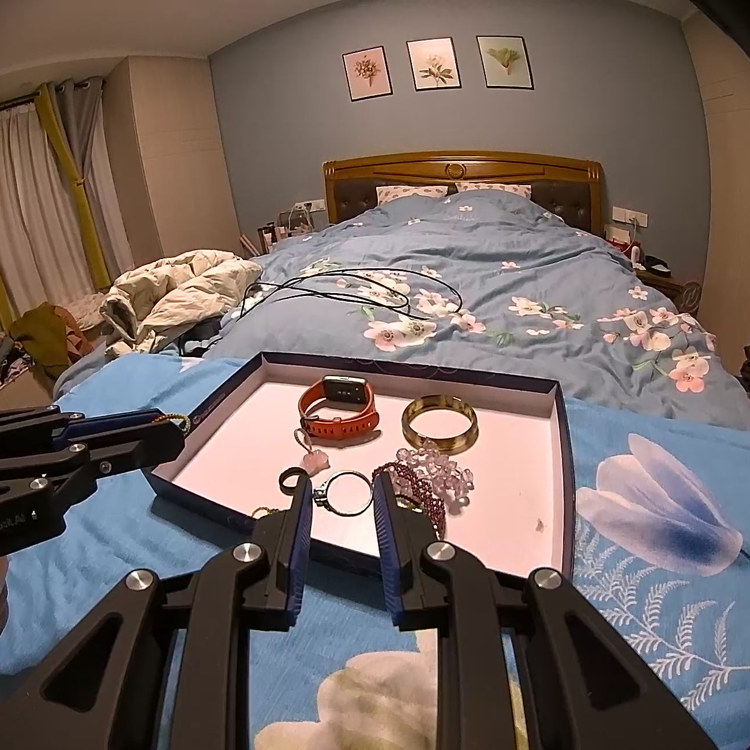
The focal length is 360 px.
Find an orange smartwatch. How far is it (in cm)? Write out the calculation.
Location: (337, 389)
Opposite edges: (300, 415), (374, 399)
Span in pixels = √((374 - 300)² + (415 - 399)²) = 76 px
Physical span ≈ 6.8 cm
Depth = focal length × physical span / span in pixels = 360 × 6.8 / 76 = 32.2 cm
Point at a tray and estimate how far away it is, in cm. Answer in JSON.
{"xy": [516, 522], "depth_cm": 19.4}
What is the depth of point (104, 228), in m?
1.956
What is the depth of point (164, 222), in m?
2.063
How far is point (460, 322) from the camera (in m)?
0.659
